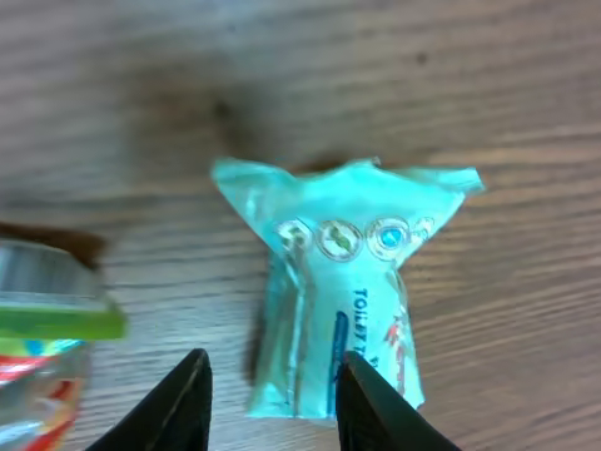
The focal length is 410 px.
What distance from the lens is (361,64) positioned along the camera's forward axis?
0.503 ft

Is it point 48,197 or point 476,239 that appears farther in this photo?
point 476,239

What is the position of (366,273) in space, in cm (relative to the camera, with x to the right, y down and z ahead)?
(2.0, 1.5, 12.5)

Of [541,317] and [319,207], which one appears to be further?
[541,317]

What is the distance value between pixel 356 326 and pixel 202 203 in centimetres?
7.4

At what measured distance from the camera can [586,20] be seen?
171 mm

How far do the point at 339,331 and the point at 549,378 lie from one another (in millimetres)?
179

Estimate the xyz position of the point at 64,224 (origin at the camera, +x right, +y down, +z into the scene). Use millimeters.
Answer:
(-88, 0, 144)

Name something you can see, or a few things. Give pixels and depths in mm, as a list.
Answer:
- teal packet (344,268): 125 mm

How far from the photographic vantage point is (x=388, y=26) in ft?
0.497

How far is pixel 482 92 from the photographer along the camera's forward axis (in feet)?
0.556

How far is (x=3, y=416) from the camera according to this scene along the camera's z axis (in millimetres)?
122

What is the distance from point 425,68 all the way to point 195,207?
10.4 cm

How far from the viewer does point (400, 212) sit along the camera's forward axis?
4.99 inches

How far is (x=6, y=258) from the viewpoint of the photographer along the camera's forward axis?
126mm

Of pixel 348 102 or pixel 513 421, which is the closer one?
pixel 348 102

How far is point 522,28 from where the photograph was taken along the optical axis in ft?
0.541

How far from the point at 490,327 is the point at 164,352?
0.527ft
